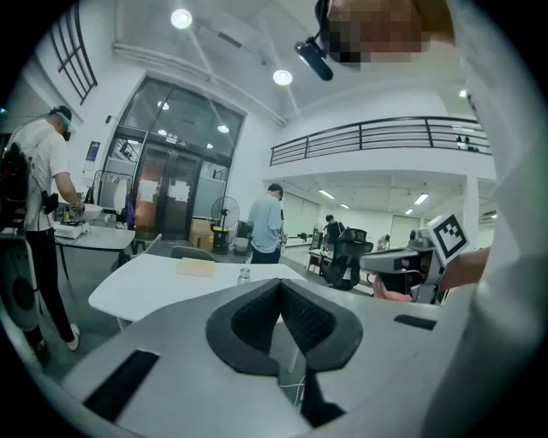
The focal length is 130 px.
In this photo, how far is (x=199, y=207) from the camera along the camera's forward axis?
134.41 inches

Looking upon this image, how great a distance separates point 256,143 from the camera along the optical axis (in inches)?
156.52

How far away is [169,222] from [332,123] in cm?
513.5

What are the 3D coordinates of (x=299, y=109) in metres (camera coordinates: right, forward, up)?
(0.752, 3.452, 3.566)

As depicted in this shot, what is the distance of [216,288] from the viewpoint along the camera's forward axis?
598mm

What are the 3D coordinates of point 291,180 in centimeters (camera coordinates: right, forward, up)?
(50.1, 411.3, 120.7)

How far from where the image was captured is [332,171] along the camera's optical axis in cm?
272.5

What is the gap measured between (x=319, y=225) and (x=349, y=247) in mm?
4237

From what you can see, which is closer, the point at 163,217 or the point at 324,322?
the point at 324,322

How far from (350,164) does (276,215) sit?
220.6cm

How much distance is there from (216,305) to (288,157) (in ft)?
14.050

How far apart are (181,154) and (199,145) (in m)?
0.584

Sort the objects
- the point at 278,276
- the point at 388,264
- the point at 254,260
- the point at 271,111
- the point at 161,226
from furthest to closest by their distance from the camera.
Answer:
the point at 271,111, the point at 161,226, the point at 254,260, the point at 278,276, the point at 388,264

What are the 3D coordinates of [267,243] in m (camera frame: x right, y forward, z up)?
(-0.097, 1.421, -0.288)

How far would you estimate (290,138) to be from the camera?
153.83 inches

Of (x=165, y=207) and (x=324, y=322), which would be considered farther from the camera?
(x=165, y=207)

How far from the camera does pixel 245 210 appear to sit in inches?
160.26

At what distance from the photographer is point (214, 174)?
11.868 feet

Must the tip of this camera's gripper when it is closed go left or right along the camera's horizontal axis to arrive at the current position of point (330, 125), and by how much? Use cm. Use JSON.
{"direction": "right", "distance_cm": 146.8}

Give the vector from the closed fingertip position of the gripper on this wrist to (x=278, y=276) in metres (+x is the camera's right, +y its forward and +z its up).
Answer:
(0.010, 0.759, -0.368)

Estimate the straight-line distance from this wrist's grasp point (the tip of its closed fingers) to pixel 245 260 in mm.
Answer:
3087

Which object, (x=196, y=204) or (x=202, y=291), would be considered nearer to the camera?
(x=202, y=291)

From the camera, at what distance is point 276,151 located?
4.333 m

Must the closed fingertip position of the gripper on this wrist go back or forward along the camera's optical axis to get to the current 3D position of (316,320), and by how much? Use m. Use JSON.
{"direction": "back", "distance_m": 0.041}

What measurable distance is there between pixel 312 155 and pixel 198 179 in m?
3.254

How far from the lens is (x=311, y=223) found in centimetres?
565.1

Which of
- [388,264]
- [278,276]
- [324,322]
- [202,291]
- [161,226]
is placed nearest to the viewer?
[324,322]
